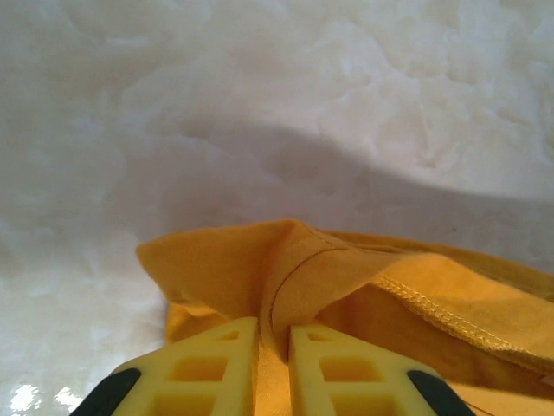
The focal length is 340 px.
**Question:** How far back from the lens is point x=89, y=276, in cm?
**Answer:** Its depth is about 12.3 centimeters.

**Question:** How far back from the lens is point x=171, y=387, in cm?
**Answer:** Its depth is about 5.9 centimeters.

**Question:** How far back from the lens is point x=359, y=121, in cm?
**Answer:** Its depth is about 15.1 centimeters.

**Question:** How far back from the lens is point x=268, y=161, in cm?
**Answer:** Its depth is about 14.0 centimeters.

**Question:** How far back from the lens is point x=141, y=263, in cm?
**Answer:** Its depth is about 12.4 centimeters.

